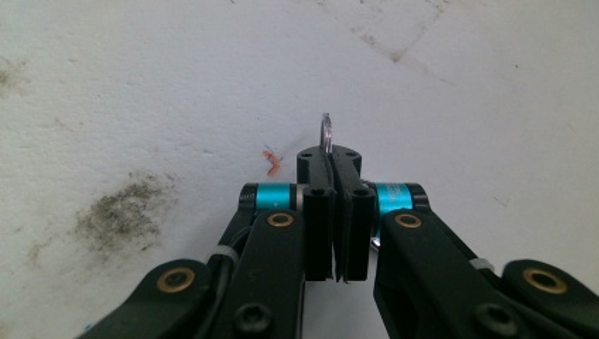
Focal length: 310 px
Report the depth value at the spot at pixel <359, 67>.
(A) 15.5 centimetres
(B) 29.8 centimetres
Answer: A
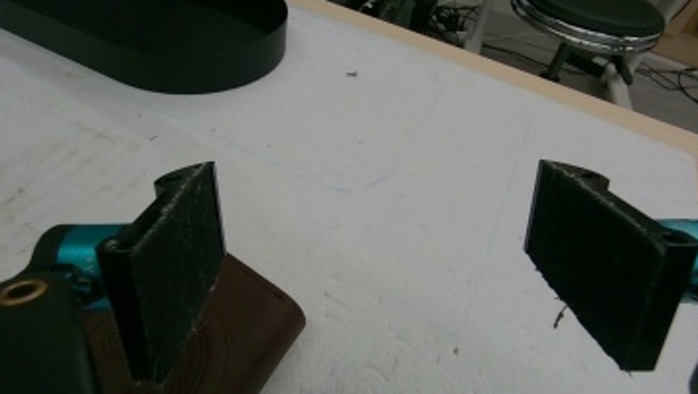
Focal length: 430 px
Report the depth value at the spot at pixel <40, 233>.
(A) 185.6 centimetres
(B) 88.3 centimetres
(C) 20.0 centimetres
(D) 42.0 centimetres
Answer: C
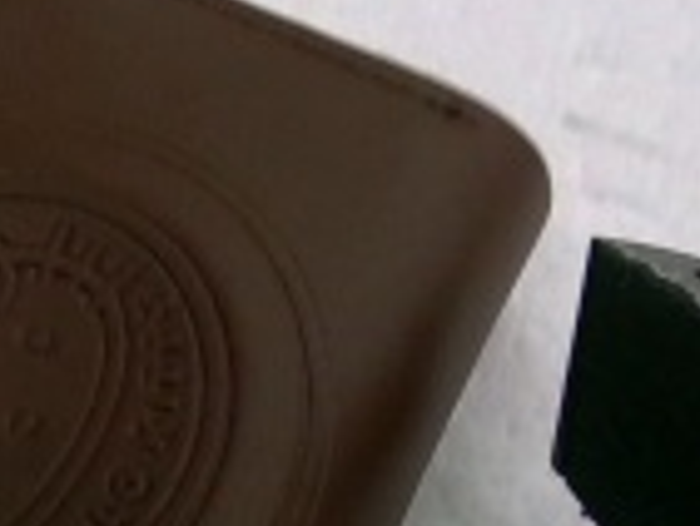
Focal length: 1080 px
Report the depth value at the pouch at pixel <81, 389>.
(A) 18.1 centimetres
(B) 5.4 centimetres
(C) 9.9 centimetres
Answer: C
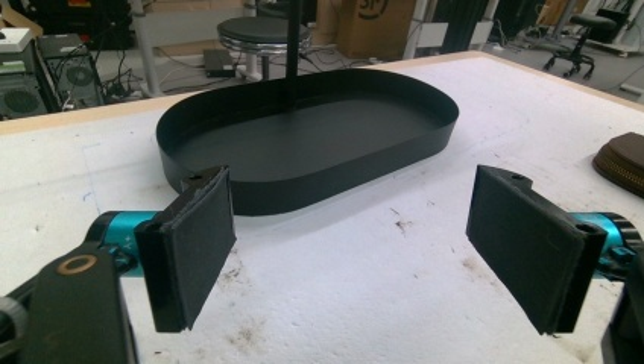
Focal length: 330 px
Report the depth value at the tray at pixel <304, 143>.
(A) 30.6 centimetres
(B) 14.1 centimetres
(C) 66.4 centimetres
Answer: A
